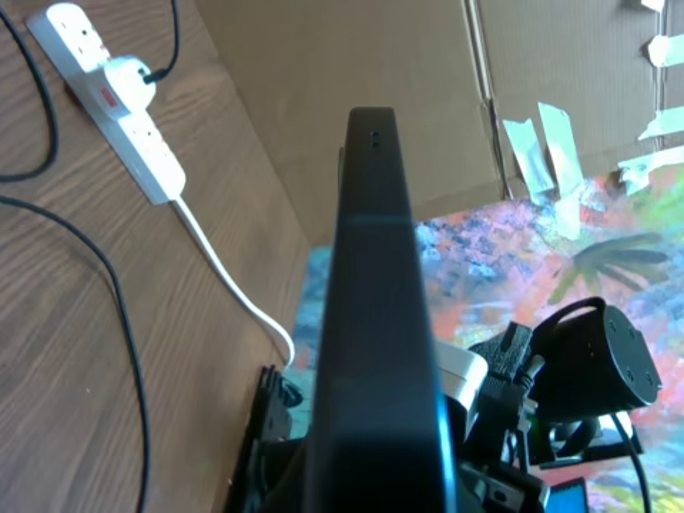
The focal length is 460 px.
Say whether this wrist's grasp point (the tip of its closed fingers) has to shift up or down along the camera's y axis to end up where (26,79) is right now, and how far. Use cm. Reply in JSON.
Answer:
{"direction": "up", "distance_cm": 19.1}

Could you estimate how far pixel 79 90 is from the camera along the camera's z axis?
47.4cm

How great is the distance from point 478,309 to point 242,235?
66.2 cm

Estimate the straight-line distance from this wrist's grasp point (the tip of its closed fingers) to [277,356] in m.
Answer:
0.691

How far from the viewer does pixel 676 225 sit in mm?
984

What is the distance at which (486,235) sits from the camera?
3.379 ft

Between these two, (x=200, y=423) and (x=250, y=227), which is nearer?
(x=200, y=423)

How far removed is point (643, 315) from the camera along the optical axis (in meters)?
1.133

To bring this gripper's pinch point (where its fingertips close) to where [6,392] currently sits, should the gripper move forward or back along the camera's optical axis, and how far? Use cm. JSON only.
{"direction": "forward", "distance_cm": 24.8}

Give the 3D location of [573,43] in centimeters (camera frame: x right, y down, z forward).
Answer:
(41.4, -38.2, 79.1)

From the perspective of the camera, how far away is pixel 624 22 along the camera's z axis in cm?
76.6

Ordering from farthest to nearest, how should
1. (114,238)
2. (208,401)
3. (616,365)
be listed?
1. (208,401)
2. (114,238)
3. (616,365)

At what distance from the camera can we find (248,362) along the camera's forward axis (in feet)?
2.198

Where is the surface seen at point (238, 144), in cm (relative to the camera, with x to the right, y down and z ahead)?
(-17.9, -19.6, 82.8)

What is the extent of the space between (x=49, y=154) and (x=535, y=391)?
44.3cm

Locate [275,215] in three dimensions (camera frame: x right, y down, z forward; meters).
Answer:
(-0.126, -0.079, 0.914)

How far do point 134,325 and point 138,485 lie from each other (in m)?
0.148

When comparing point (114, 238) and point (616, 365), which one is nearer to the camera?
point (616, 365)

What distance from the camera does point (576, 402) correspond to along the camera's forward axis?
244 mm

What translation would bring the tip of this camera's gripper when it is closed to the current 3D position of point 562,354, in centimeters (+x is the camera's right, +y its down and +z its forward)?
(11.7, 2.1, 15.5)

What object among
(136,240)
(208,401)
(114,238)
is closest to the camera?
(114,238)

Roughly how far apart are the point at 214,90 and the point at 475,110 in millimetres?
474

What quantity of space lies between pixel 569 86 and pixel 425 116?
0.274 metres

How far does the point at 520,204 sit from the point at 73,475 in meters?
0.897

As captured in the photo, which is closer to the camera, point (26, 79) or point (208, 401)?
point (26, 79)

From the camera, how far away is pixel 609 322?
0.246 meters

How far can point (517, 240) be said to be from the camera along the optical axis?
1.032 metres
